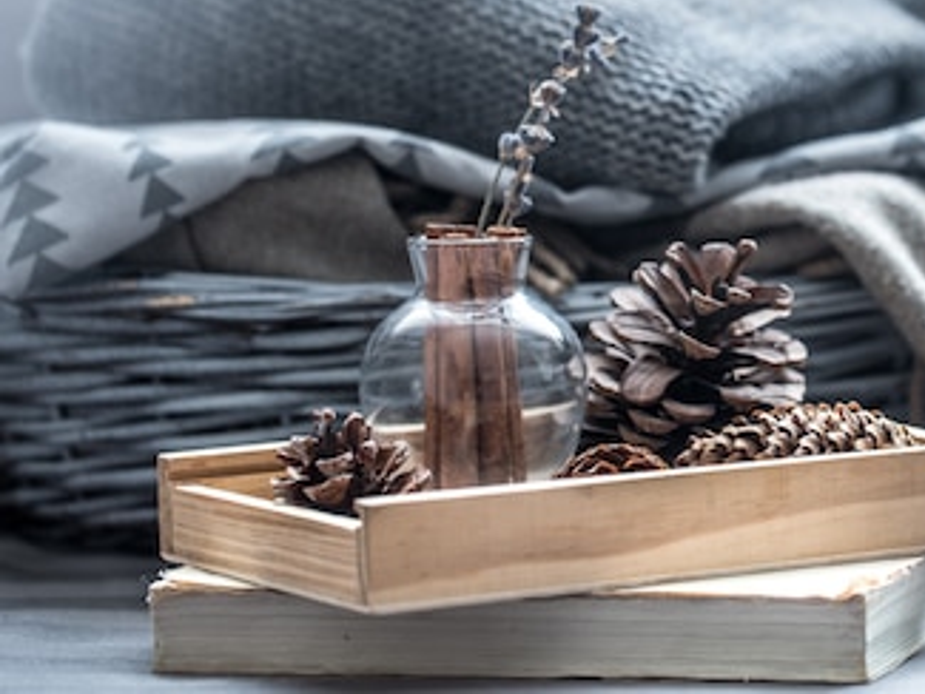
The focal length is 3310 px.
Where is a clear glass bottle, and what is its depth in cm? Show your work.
Location: (476, 365)
Edges: (445, 226), (499, 482)
Size in the image = √((499 − 445)² + (482 − 226)²) = 262 px
Actual size ≈ 7.5 cm
Depth = focal length × actual size / size in the image = 3310 × 7.5 / 262 = 94.8 cm
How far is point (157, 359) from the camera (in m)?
1.084
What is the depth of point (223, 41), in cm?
119.0
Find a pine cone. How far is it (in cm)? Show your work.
Location: (795, 436)
Edges: (675, 459), (906, 428)
Size in the image = √((906 − 675)² + (459 − 428)²) = 233 px
Actual size ≈ 6.8 cm
Depth = focal length × actual size / size in the image = 3310 × 6.8 / 233 = 96.6 cm
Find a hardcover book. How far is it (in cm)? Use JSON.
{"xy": [582, 630], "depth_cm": 90.7}
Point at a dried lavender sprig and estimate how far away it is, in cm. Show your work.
Location: (542, 112)
Edges: (479, 231), (599, 9)
Size in the image = √((599 − 479)² + (231 − 9)²) = 252 px
Actual size ≈ 7.4 cm
Depth = focal length × actual size / size in the image = 3310 × 7.4 / 252 = 97.2 cm
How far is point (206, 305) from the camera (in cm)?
107.5
